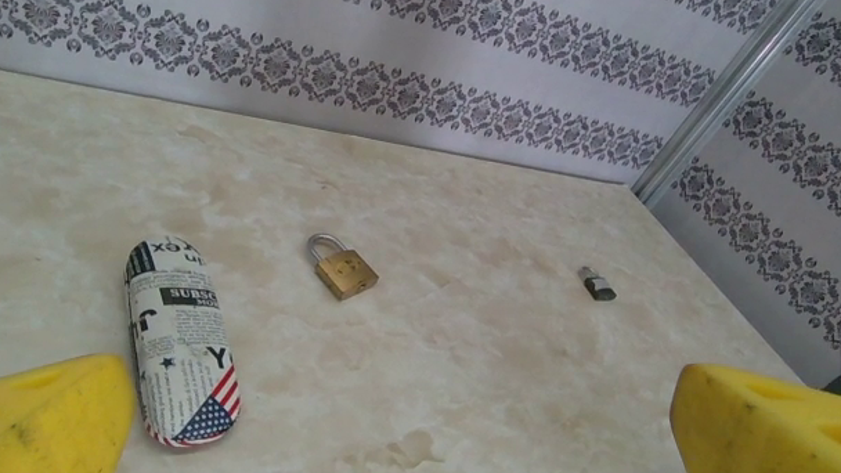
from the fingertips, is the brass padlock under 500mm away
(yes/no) Yes
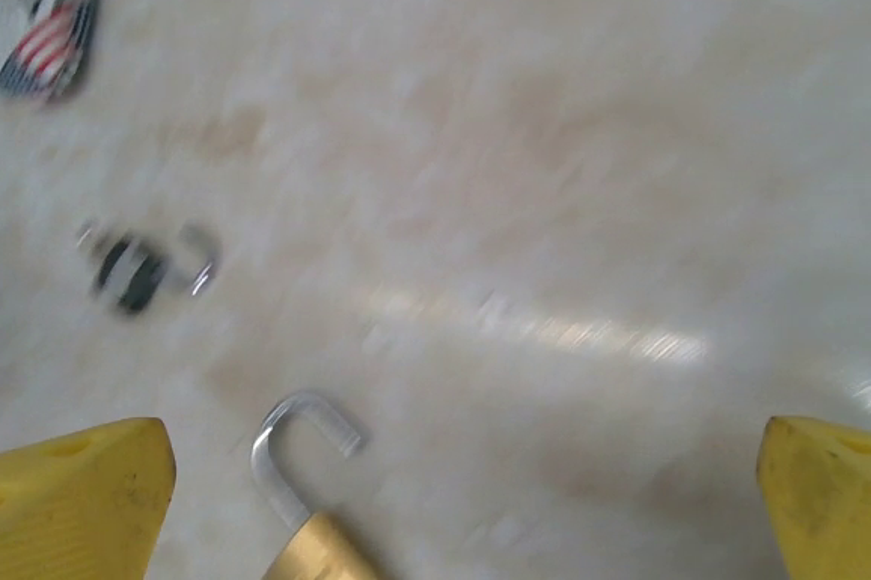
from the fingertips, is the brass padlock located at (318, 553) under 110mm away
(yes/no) No
